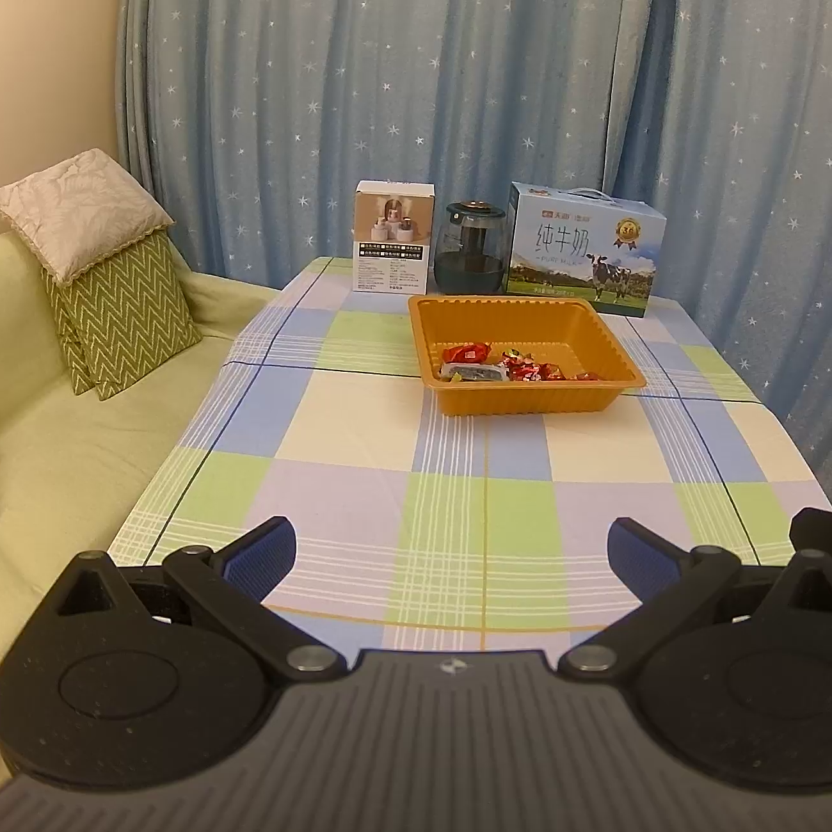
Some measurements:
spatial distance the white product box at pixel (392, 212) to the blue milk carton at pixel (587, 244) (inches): 13.3
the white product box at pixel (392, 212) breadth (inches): 5.2
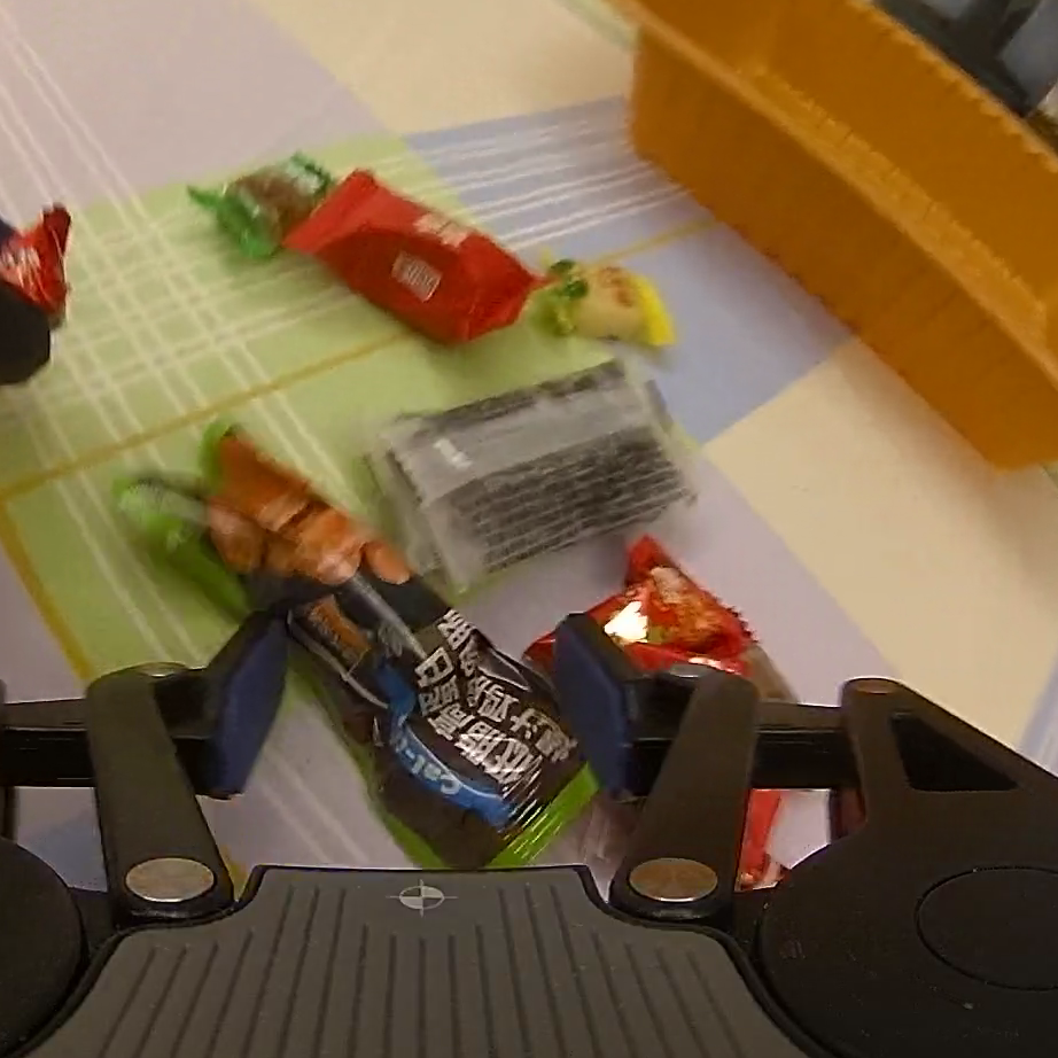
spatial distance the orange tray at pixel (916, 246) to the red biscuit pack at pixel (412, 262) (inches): 6.5
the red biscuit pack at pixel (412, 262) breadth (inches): 1.1
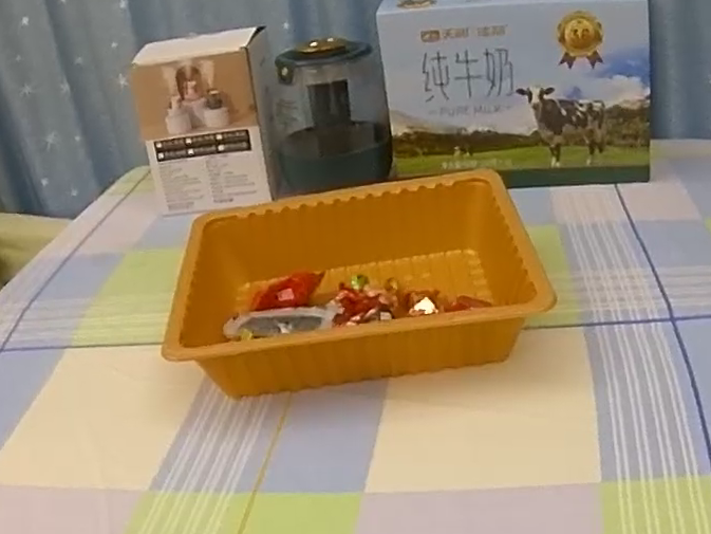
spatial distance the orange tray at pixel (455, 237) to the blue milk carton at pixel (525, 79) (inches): 7.9
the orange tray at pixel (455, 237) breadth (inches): 10.7
